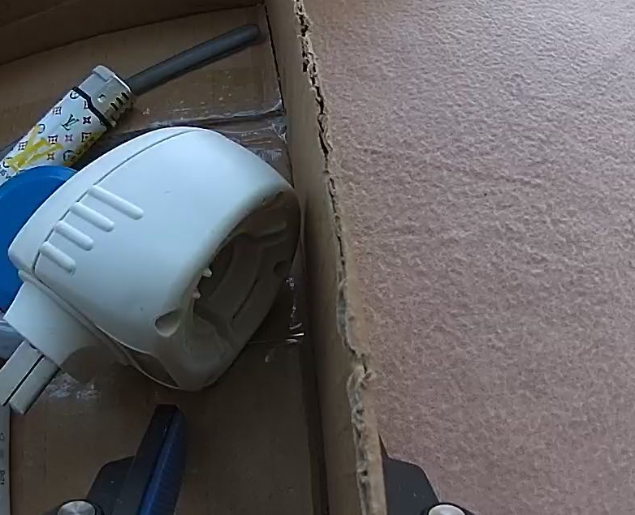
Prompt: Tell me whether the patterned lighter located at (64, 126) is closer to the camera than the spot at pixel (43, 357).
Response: nope

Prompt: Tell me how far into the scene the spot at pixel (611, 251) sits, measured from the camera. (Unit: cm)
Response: 15.0cm

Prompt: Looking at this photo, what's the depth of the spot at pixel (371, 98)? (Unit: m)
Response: 0.182m

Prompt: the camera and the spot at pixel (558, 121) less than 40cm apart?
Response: yep

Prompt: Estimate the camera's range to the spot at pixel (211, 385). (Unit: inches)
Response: 5.1in

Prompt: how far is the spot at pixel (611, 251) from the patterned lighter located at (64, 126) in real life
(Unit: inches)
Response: 7.6in

